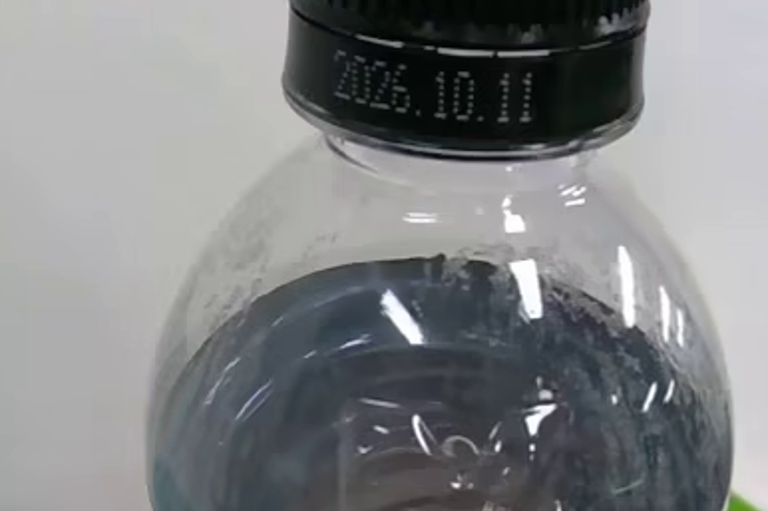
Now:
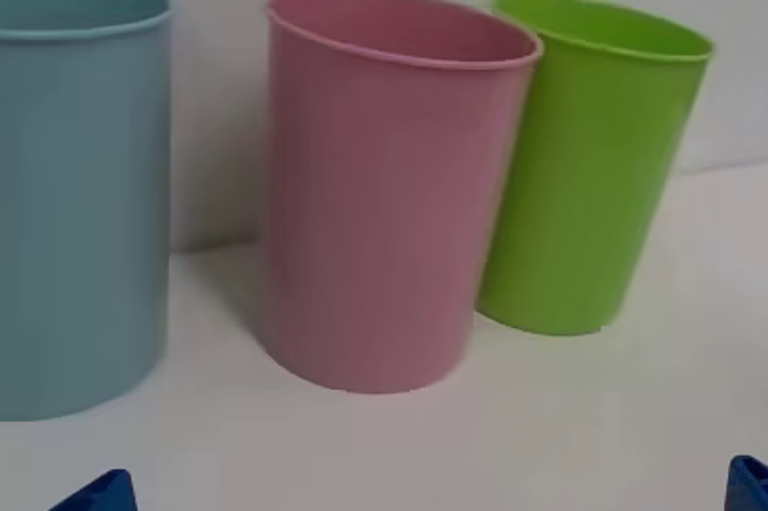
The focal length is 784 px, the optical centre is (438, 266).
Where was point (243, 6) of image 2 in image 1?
[102, 508]
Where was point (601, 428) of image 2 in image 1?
out of view
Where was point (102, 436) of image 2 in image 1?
out of view
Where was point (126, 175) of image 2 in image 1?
out of view
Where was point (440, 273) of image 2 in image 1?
out of view
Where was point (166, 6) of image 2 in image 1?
out of view
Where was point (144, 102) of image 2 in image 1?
out of view
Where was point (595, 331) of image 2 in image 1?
out of view
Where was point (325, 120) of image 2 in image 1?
out of view
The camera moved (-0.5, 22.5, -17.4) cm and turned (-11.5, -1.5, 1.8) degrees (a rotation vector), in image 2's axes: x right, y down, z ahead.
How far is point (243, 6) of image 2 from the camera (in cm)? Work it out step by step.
Same point in image 1: (102, 508)
Lens distortion: small
Corrected for the turn = (102, 508) rotated by (11.5, 1.5, -1.8) degrees = (144, 351)
Parallax in y = 351 - 6 = 345 px
Pixels from centre = 351 - 266 = 85 px
Depth = (focal length * move down - pixels from centre * move ahead) / parallax = (784 * 22.5 - 85 * (-17.4)) / 345 = (17640 - (-1479)) / 345 = 19119 / 345 = 55.4 cm
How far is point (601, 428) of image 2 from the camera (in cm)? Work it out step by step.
Same point in image 1: out of view, so can't triangulate
Depth ≈ 51.5 cm
